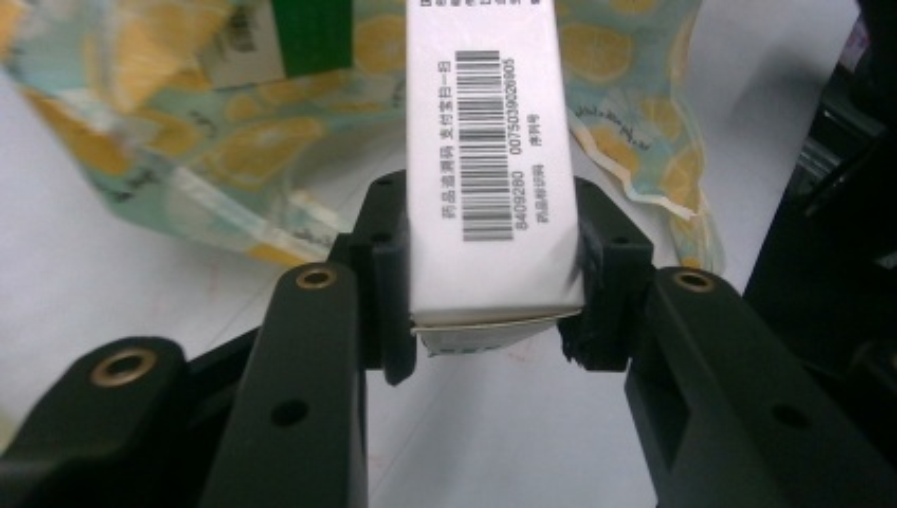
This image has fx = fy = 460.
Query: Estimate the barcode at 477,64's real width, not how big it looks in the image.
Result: 10 mm.
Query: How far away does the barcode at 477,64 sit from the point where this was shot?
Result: 106 mm.
